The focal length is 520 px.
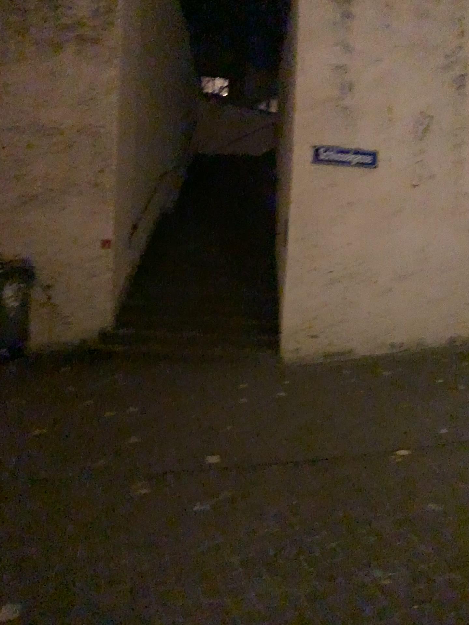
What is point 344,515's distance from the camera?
295 centimetres

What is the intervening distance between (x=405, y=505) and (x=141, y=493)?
1.60 meters

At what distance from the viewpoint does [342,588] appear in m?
2.29

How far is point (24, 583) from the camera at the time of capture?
2.30 metres

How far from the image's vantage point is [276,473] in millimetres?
3541

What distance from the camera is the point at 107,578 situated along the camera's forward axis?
235cm

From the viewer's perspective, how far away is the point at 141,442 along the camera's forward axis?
4098 millimetres

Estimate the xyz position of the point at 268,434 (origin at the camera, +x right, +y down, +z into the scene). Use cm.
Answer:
(29, 107, 429)

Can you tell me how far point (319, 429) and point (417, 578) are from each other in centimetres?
205

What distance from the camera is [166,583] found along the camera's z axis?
91.3 inches

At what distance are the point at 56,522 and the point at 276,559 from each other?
4.02 feet

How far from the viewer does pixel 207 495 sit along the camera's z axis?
10.5 ft

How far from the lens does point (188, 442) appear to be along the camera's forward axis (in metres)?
4.12

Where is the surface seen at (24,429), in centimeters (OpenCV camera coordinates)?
(-174, 104, 433)

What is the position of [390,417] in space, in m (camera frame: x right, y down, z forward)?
(1.42, 1.01, 4.68)
